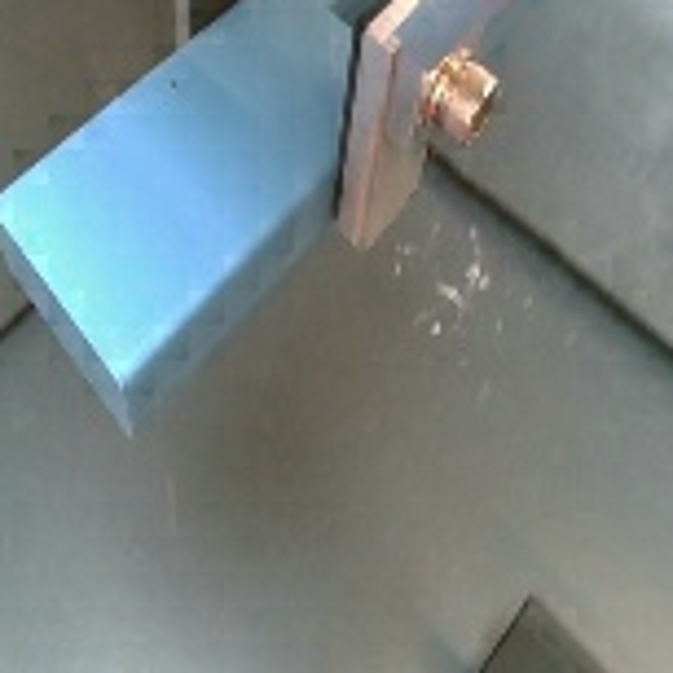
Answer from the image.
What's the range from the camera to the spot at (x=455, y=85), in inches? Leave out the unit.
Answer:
4.6
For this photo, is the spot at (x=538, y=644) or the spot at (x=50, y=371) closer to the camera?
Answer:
spot at (x=538, y=644)
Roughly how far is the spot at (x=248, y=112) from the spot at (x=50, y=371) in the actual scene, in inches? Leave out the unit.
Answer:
7.2
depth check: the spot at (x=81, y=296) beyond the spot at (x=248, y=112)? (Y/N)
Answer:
N
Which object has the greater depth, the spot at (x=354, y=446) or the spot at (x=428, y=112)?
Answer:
spot at (x=354, y=446)
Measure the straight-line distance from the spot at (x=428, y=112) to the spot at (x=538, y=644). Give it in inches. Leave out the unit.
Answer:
6.4
